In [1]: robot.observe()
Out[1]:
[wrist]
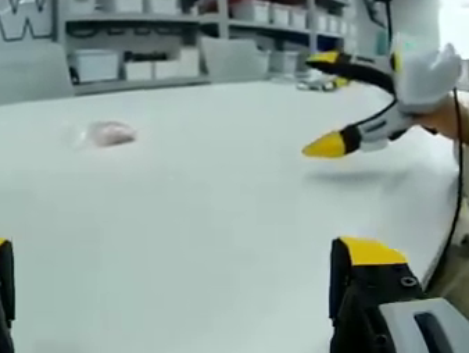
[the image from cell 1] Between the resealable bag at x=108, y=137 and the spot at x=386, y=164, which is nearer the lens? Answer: the spot at x=386, y=164
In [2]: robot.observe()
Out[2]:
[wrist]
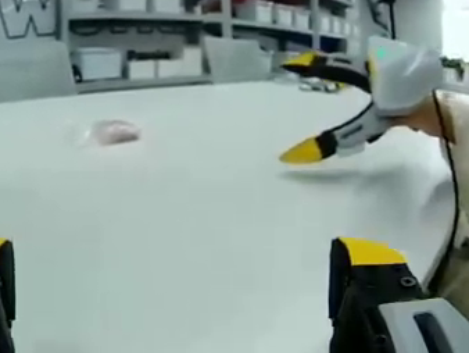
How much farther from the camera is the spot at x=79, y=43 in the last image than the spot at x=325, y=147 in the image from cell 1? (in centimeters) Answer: 196.9 cm
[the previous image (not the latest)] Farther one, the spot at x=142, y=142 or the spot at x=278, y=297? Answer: the spot at x=142, y=142
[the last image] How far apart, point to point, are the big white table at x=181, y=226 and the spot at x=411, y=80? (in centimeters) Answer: 25.1 cm
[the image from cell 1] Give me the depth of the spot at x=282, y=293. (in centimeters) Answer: 17.2 cm
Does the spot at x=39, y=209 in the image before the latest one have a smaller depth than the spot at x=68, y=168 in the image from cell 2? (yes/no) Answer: yes
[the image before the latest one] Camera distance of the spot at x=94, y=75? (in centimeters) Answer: 218.1 cm
